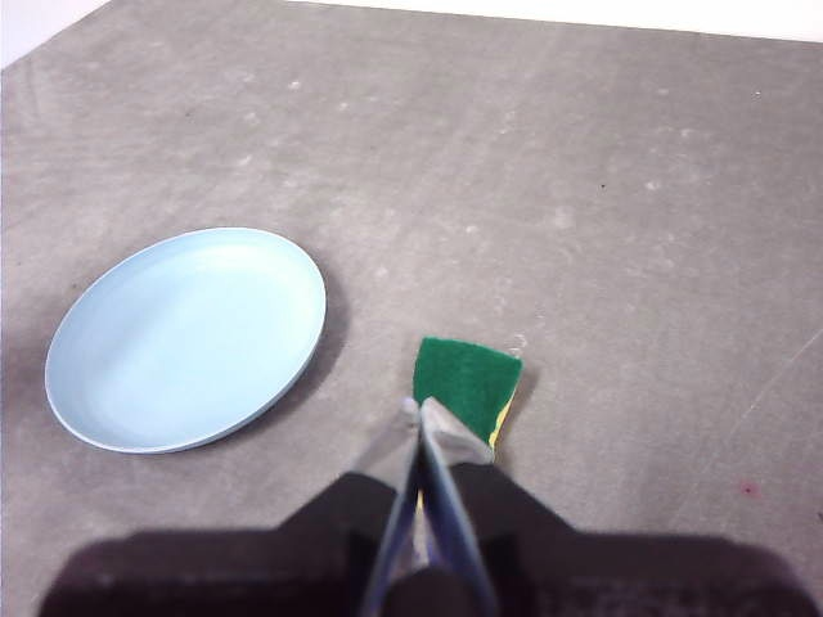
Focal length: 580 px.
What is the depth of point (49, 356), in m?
0.414
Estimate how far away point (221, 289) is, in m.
0.462
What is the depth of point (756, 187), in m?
0.478
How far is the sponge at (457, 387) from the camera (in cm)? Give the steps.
Actual size ≈ 6.2 cm
Opposite edges: (414, 372), (509, 405)
Apparent size = √((509 - 414)² + (405 - 372)²) = 101 px
Depth = focal length × actual size / apparent size = 580 × 6.2 / 101 = 35.6 cm
